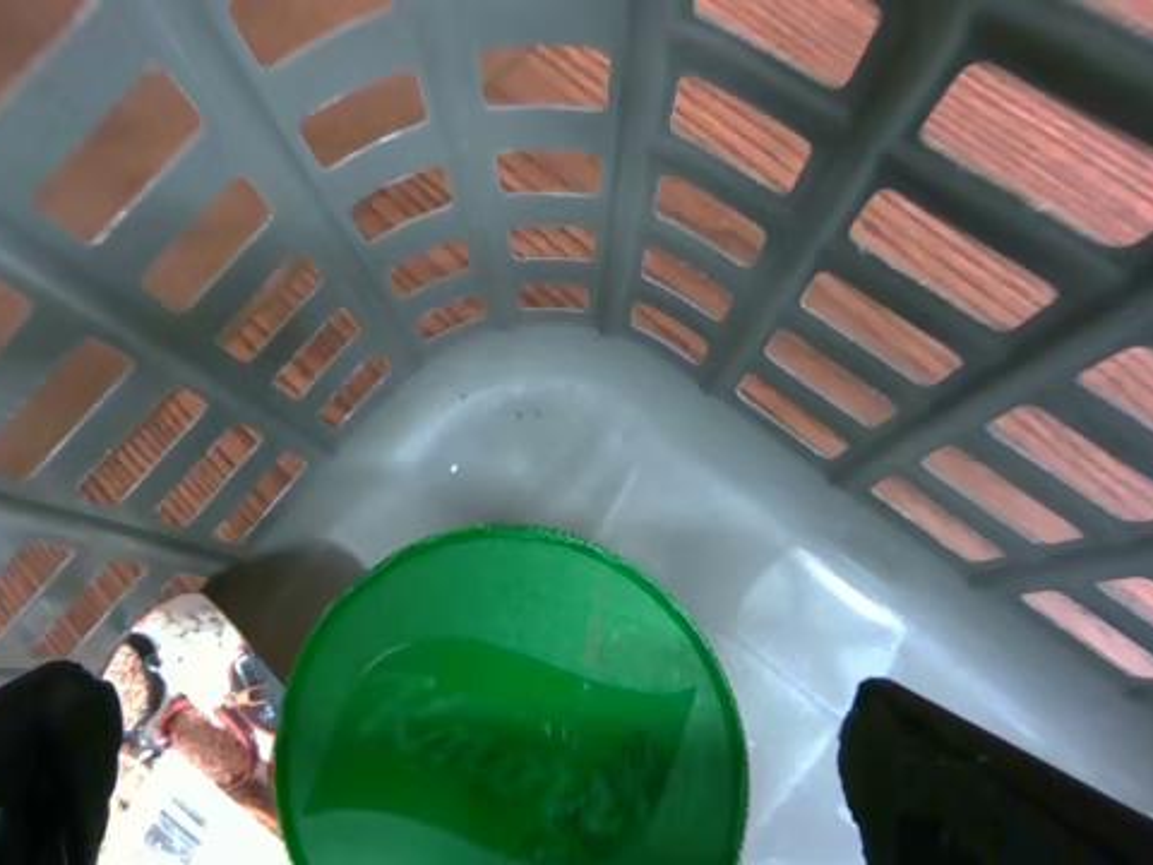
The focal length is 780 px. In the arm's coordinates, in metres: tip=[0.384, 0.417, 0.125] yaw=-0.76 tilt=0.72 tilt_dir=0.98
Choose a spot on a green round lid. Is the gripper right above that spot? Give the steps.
Green round lid: pixel (512, 731)
Spot straight below the gripper: (478, 701)
Offset right in the picture ≈ 0.006 m
Offset up in the picture ≈ -0.004 m
Picture right, in the arm's axes = (cos(yaw), sin(yaw)) = (cos(-0.76), sin(-0.76)) = (0.725, -0.689)
Picture up, in the arm's axes = (-sin(yaw), cos(yaw)) = (0.689, 0.725)
Move = offset right × picture right + offset up × picture up = 0.006 × (0.725, -0.689) + (-0.004) × (0.689, 0.725) = (0.002, -0.007) m
Goal = tip + move = (0.384, 0.417) + (0.002, -0.007) = (0.386, 0.410) m
Distance to move = √(0.002² + (-0.007)²) = 0.007 m
Lined up (within 0.02 m)? 0.007 < 0.02, so yes
